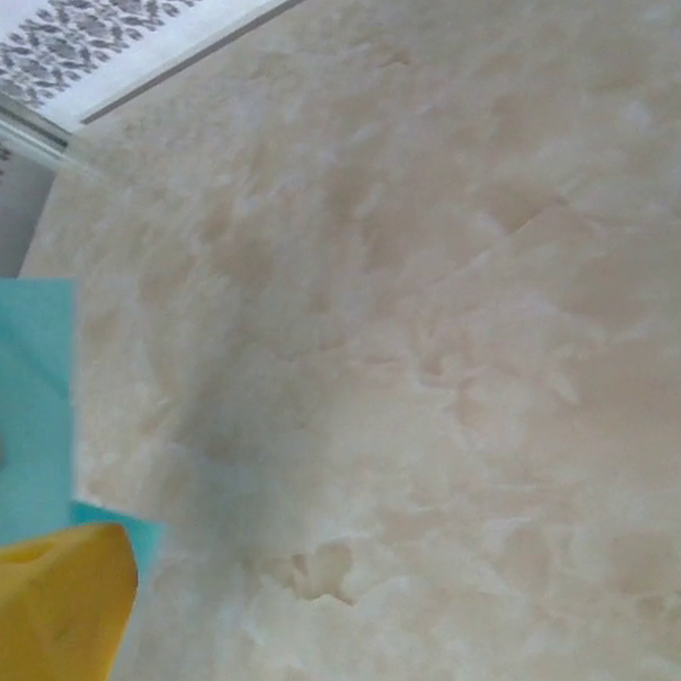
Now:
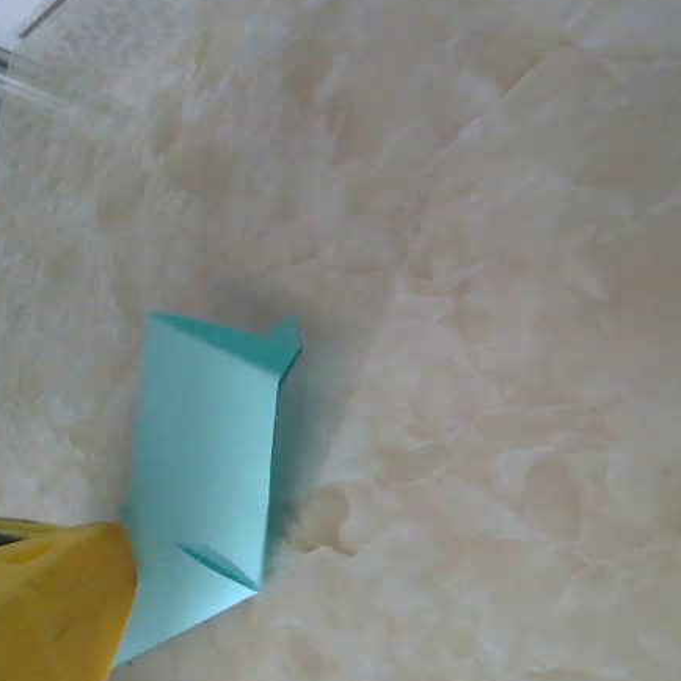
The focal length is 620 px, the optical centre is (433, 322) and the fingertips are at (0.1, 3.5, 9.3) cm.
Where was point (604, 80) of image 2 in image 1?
[588, 235]
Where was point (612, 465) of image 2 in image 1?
[575, 535]
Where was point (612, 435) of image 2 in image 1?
[576, 511]
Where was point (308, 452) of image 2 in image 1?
[320, 512]
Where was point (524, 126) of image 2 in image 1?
[524, 261]
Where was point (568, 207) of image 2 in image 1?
[554, 329]
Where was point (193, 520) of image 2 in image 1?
[211, 565]
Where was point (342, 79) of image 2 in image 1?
[378, 203]
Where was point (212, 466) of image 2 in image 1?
[236, 517]
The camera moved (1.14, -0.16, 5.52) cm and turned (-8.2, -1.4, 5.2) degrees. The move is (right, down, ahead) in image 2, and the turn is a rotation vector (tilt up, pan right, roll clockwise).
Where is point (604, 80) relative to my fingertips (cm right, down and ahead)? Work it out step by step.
Same point in image 1: (588, 235)
Lens distortion: small
Without the rotation = (588, 235) rotated by (8.2, 1.4, -5.2) degrees = (597, 126)
Shift in y = 126 − 80 = 46 px
Pixels from centre = 126 − 322 = -196 px
Depth = (focal length × move down − pixels from centre × move ahead) / shift = (620 × (-0.16) − (-196) × 5.52) / 46 = (-99.2 − (-1081.92)) / 46 = 982.72 / 46 = 21.4 cm
Right of the camera = (x − centre x) × depth / focal length = (604 − 433) × 21.4 / 620 = 5.9 cm
Down from the camera = (y − centre y) × depth / focal length = (80 − 322) × 21.4 / 620 = -8.4 cm
Offset = (right, down, depth) − fingertips = (5.9, -8.4, 21.4) − (0.1, 3.5, 9.3) = (5.8, -11.9, 12.1) cm
Would closing now pinch that exact spot? no
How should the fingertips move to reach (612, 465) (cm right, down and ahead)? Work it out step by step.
Same point in image 1: (575, 535)
Lens distortion: small
Without the rotation = (575, 535) rotated by (8.2, 1.4, -5.2) degrees = (600, 427)
Shift in y = 427 − 465 = -38 px
Pixels from centre = 427 − 322 = 105 px
Depth = (focal length × move down − pixels from centre × move ahead) / shift = (620 × (-0.16) − 105 × 5.52) / (-38) = (-99.2 − 579.6) / (-38) = -678.8 / (-38) = 17.9 cm
Right of the camera = (x − centre x) × depth / focal length = (612 − 433) × 17.9 / 620 = 5.2 cm
Down from the camera = (y − centre y) × depth / focal length = (465 − 322) × 17.9 / 620 = 4.1 cm
Offset = (right, down, depth) − fingertips = (5.2, 4.1, 17.9) − (0.1, 3.5, 9.3) = (5.1, 0.6, 8.6) cm
Would closing now pinch that exact spot? no
